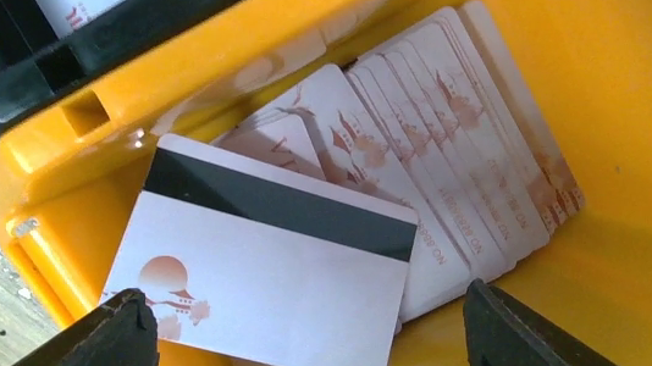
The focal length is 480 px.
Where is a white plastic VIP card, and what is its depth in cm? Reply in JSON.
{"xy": [486, 37], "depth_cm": 16.1}
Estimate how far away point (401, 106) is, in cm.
15.6
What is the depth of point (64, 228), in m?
0.125
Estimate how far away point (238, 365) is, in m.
0.164
